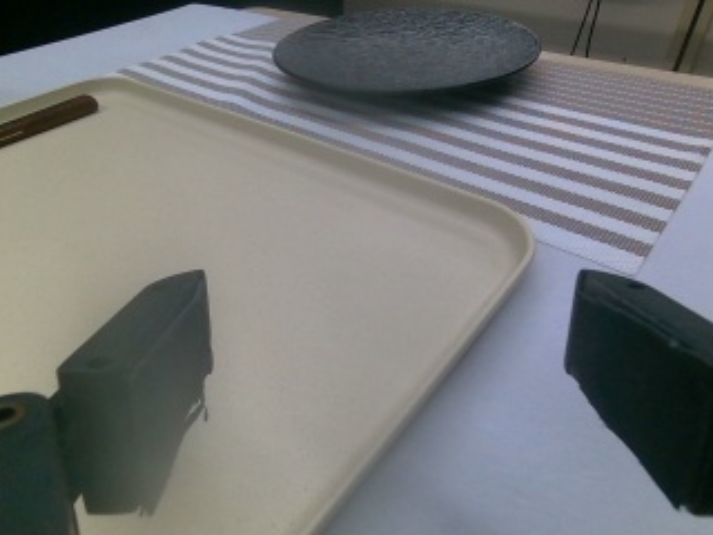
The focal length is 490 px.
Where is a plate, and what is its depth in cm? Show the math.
Location: (388, 50)
Endpoints: (275, 51), (540, 51)
Apparent span = 540 − 275 = 265 px
True span ≈ 20.2 cm
Distance from the camera = focal length × true span ÷ apparent span = 490 × 20.2 ÷ 265 = 37.4 cm
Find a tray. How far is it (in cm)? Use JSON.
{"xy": [364, 261], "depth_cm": 21.0}
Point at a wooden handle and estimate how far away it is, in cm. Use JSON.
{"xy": [81, 105], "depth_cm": 35.1}
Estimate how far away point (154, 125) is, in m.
0.334
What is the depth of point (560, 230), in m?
0.224
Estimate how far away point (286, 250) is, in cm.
21.9
